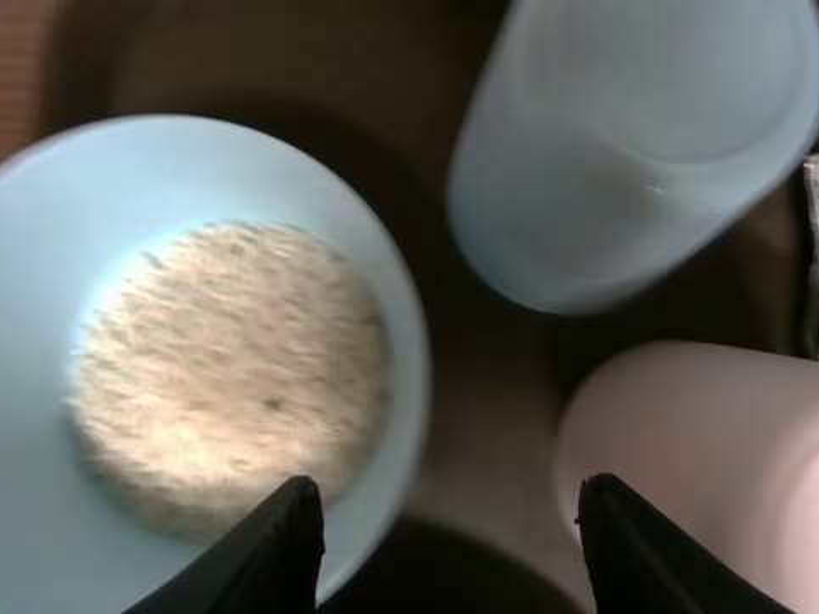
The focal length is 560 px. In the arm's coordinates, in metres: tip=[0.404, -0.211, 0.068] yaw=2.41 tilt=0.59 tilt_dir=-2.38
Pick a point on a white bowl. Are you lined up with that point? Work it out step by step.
White bowl: pixel (26, 539)
Spot straight below the gripper: (437, 449)
Error right in the picture ≈ -0.099 m
Error up in the picture ≈ -0.017 m
Picture right, in the arm's axes = (cos(yaw), sin(yaw)) = (cos(2.41), sin(2.41)) = (-0.744, 0.668)
Picture up, in the arm's axes = (-sin(yaw), cos(yaw)) = (-0.668, -0.744)
Move = error right × picture right + error up × picture up = -0.099 × (-0.744, 0.668) + (-0.017) × (-0.668, -0.744) = (0.085, -0.053) m
Goal = tip + move = (0.404, -0.211) + (0.085, -0.053) = (0.489, -0.264) m
Length of the move = √(0.085² + (-0.053)²) = 0.100 m
Lined up (within 0.02 m)? 0.100 ≥ 0.02, so no
